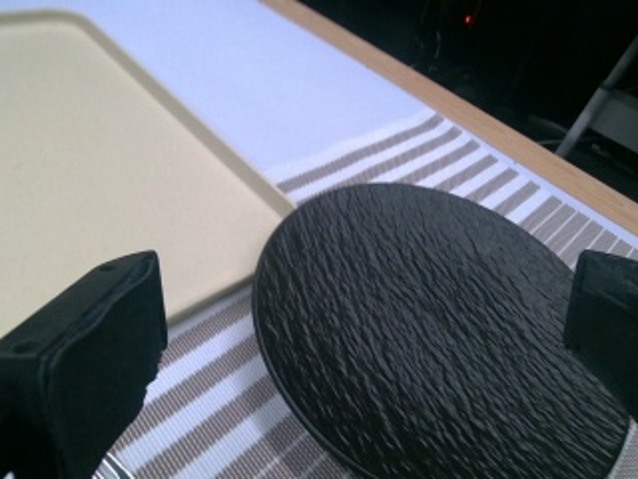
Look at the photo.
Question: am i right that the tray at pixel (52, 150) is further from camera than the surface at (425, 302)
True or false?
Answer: true

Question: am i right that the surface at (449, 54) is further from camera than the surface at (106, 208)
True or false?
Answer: true

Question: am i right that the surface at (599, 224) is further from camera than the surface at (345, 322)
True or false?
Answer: true

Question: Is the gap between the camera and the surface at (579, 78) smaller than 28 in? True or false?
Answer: false

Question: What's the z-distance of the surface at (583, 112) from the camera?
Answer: 58.1 in

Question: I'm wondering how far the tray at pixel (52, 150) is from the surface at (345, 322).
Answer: 9.3 in

